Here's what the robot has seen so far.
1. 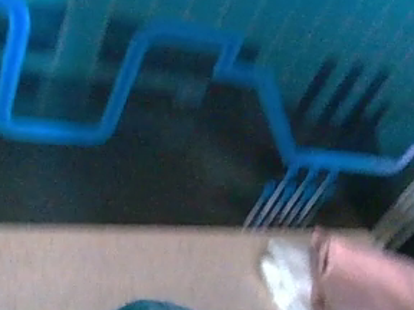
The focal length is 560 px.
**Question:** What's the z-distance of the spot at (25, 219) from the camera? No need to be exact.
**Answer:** 0.65 m

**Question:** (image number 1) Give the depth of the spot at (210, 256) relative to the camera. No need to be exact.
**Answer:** 0.77 m

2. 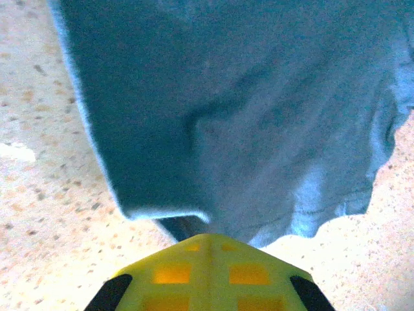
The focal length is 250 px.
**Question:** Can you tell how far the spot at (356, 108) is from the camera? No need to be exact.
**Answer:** 0.13 m

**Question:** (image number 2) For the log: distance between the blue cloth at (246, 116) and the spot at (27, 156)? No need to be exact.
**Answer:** 0.09 m

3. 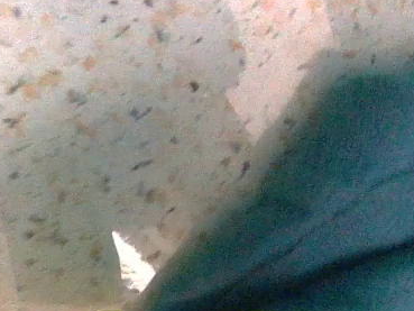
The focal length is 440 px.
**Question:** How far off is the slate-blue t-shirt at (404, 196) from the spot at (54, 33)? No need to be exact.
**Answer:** 0.08 m

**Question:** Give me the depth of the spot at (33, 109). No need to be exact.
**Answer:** 0.08 m

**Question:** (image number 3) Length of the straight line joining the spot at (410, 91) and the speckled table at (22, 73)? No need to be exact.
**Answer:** 0.07 m

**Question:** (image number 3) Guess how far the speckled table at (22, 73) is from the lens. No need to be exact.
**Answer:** 0.07 m

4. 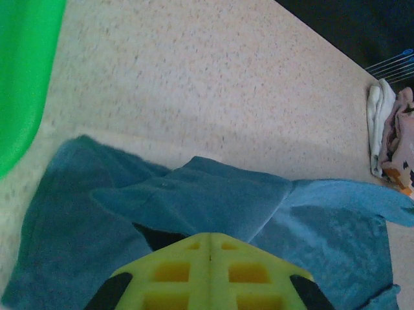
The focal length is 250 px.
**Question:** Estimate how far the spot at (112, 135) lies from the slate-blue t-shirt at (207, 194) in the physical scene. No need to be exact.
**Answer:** 0.11 m

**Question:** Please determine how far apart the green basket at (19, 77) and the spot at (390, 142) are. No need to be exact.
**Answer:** 0.64 m

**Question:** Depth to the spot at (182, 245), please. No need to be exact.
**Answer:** 0.08 m

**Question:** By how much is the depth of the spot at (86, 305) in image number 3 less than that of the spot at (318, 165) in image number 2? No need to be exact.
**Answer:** 0.05 m

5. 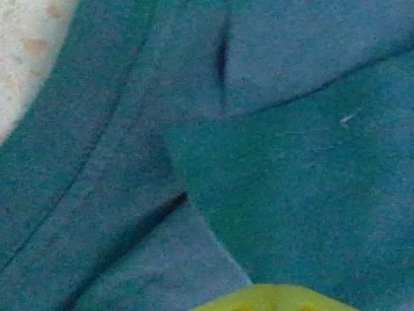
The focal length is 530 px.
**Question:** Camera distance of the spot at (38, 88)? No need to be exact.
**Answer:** 0.14 m

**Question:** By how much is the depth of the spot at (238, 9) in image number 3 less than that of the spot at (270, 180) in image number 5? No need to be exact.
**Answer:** 0.06 m

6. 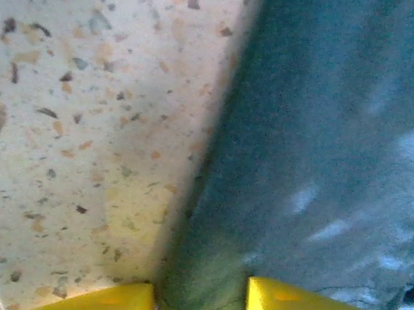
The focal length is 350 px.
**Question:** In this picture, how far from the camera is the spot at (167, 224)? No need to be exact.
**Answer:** 0.08 m

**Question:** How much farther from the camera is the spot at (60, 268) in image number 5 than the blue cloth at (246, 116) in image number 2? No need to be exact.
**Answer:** 0.04 m

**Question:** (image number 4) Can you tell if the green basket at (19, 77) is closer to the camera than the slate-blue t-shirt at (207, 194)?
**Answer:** yes

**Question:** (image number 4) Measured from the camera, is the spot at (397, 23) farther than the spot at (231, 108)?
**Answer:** yes

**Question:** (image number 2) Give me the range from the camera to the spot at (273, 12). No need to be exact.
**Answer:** 0.09 m

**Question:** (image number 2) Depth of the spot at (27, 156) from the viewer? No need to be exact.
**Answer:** 0.09 m

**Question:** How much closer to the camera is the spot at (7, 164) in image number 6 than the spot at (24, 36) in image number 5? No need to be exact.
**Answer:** 0.08 m

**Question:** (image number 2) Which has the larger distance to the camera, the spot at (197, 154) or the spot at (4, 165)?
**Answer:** the spot at (197, 154)

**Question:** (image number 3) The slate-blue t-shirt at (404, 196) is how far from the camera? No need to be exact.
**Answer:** 0.10 m

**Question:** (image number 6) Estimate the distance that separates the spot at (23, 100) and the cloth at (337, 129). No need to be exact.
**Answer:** 0.07 m

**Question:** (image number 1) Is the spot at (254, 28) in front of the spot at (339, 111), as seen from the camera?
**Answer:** yes

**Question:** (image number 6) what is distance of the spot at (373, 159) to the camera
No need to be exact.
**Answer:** 0.10 m

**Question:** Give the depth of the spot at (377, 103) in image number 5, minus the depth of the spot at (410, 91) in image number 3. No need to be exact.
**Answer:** 0.06 m

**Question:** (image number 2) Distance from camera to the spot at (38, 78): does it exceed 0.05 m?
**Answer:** yes

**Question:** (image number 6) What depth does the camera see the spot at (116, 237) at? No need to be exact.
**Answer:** 0.07 m

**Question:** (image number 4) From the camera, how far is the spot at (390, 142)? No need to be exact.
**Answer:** 0.54 m

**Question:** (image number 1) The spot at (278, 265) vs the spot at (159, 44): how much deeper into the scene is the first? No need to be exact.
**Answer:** 0.20 m

